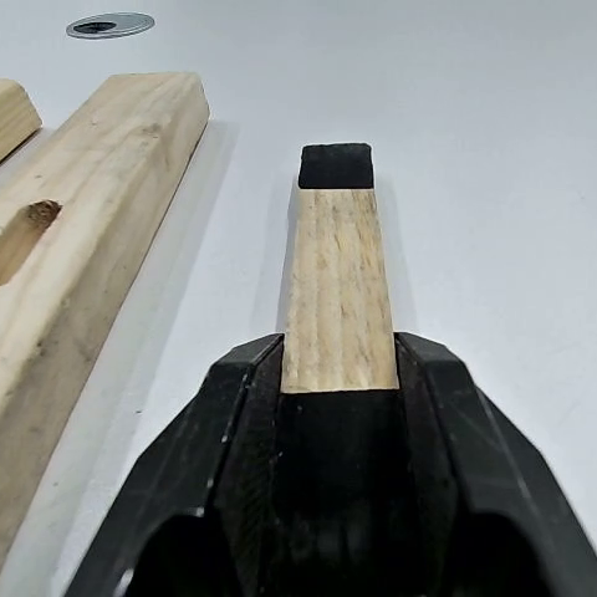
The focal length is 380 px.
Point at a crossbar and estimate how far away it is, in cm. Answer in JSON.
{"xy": [337, 286], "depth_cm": 10.7}
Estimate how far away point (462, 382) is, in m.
0.07
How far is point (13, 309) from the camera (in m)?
0.08
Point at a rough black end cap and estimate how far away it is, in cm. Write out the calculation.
Location: (336, 166)
Edges: (300, 166), (372, 166)
Span in pixels = 372 - 300 = 72 px
Actual span ≈ 2.7 cm
Distance = focal length × actual span / span in pixels = 380 × 2.7 / 72 = 14.2 cm
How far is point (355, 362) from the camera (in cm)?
9.2
